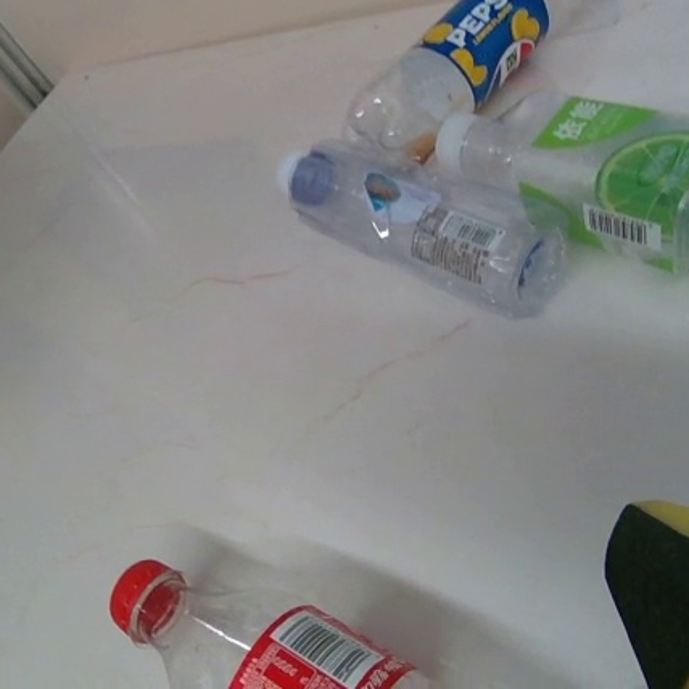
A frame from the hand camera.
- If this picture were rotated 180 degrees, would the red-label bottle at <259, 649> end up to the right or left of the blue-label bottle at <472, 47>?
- right
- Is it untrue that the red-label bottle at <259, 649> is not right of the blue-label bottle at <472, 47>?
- no
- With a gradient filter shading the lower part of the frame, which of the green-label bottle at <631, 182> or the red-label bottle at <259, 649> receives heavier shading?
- the red-label bottle
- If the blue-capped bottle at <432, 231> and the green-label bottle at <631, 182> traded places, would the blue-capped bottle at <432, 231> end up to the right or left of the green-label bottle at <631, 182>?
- right
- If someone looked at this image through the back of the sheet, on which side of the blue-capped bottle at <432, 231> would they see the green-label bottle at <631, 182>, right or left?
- left
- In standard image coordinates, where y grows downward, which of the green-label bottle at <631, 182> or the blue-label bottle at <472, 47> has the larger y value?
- the green-label bottle
